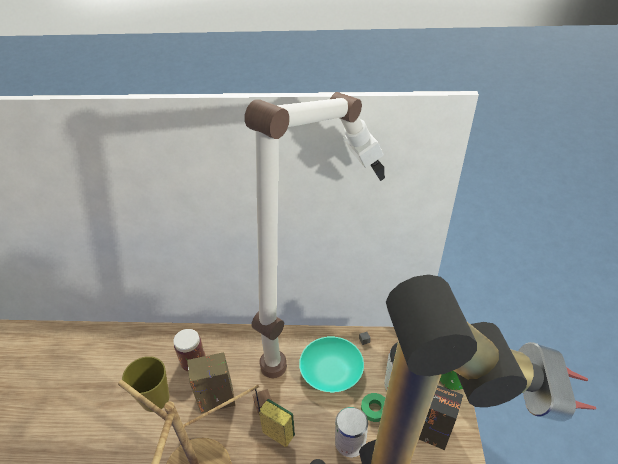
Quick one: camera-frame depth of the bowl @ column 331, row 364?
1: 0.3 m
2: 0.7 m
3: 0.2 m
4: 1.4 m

4

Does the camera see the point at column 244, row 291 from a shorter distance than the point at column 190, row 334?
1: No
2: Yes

1

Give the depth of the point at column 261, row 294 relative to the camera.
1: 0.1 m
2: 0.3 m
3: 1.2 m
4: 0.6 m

3

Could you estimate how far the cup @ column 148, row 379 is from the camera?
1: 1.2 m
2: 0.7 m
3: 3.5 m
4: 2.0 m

1

